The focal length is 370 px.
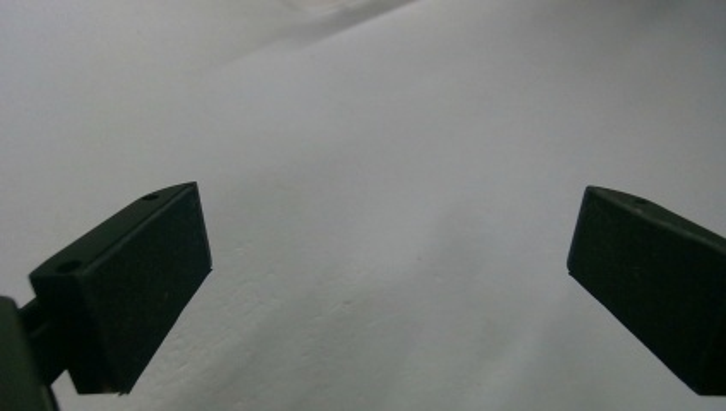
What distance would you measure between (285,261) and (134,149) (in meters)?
0.093

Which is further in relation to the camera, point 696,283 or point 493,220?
point 493,220

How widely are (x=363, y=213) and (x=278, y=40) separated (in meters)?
0.132

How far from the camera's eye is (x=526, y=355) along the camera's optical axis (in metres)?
0.129

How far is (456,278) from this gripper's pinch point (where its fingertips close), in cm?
4.9

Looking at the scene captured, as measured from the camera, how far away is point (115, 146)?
171mm

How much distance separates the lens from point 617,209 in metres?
0.078

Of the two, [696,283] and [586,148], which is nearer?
[696,283]

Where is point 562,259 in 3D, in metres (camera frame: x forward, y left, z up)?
(0.150, -0.081, -0.022)

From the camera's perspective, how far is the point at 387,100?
0.198 m

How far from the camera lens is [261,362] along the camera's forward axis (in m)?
0.124

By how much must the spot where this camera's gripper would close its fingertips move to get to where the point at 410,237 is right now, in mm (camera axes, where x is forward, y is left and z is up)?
(41, -9, -11)

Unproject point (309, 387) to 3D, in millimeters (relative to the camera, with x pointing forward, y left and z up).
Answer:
(120, 18, -59)

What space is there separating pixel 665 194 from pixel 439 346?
13.3 centimetres

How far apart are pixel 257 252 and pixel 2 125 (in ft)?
0.474

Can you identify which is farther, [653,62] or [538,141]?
[653,62]

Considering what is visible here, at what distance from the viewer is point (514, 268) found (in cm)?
14.7

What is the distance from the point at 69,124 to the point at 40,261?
0.074 meters

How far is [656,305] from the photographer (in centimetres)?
6.9

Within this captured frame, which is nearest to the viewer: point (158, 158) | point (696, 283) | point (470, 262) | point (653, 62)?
point (696, 283)

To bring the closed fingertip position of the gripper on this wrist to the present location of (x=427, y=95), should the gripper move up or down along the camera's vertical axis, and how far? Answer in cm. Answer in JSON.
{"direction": "up", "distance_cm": 6.2}

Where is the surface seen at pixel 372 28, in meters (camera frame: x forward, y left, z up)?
(0.234, -0.006, 0.112)

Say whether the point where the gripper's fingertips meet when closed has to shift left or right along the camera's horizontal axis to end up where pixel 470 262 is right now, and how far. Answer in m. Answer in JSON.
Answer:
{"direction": "right", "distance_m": 0.033}

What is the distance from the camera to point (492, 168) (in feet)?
0.574

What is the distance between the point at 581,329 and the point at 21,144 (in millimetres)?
250

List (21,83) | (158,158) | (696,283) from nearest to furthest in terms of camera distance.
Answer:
1. (696,283)
2. (158,158)
3. (21,83)

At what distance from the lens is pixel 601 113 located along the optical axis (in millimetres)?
201
